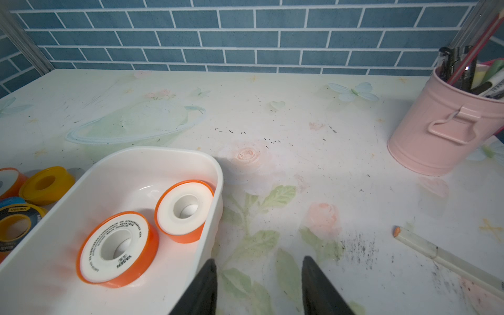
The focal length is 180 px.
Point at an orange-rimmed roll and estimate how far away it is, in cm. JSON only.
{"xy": [125, 263], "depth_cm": 18.0}
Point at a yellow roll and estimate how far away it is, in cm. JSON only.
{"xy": [44, 188], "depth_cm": 27.4}
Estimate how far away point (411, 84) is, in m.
0.442
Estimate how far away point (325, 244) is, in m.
0.214
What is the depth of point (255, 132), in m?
0.348
